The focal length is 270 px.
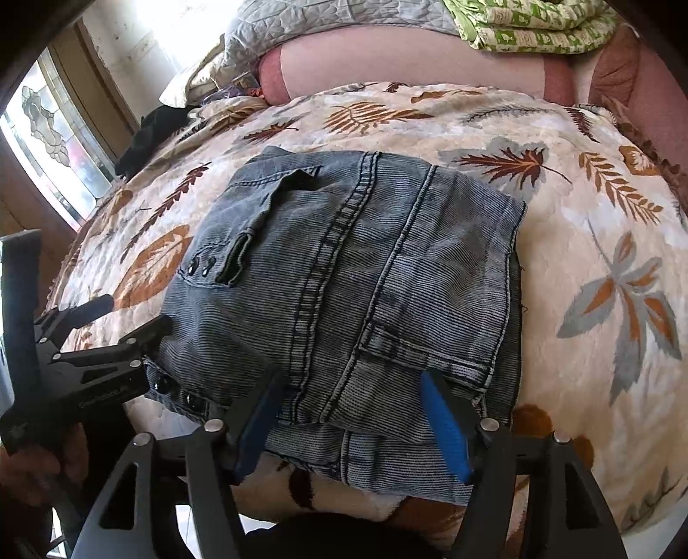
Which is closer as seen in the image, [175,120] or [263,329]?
[263,329]

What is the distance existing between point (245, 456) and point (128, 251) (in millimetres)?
386

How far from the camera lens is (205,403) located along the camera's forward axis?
0.128 m

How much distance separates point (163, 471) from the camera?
5.4 cm

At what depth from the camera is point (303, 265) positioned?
0.125 metres

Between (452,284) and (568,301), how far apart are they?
9.7cm

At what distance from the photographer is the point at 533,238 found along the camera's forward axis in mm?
160

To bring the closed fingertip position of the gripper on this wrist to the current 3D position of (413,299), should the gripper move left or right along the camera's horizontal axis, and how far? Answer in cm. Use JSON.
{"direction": "right", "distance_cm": 2.8}

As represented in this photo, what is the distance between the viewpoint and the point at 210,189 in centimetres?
30.7

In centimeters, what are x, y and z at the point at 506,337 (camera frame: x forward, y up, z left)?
(11.9, -1.8, -8.2)

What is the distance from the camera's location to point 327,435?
10.6cm

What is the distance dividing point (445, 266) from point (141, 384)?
7.02 inches

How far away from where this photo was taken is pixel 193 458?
5.4cm

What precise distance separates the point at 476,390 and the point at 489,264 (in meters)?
0.072

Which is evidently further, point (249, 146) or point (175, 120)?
point (175, 120)

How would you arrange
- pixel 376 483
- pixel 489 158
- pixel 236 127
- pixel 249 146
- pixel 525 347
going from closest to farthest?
pixel 376 483
pixel 525 347
pixel 489 158
pixel 249 146
pixel 236 127

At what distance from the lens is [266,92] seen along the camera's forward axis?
515 mm

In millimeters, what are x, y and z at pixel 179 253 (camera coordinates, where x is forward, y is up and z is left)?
(240, 53, 183)

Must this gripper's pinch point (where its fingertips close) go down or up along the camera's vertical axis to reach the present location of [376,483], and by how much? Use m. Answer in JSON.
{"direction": "down", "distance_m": 0.044}

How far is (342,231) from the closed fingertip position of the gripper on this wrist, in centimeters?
7.4

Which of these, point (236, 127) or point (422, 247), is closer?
point (422, 247)

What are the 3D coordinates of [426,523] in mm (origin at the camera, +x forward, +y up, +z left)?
(97, -116, -41)

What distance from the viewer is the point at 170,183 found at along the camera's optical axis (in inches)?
14.40

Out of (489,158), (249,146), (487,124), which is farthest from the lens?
(249,146)

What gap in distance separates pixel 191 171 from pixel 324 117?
25.3 cm

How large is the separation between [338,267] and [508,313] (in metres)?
0.087

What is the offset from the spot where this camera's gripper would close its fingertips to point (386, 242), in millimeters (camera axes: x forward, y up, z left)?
(1, 67, -18)
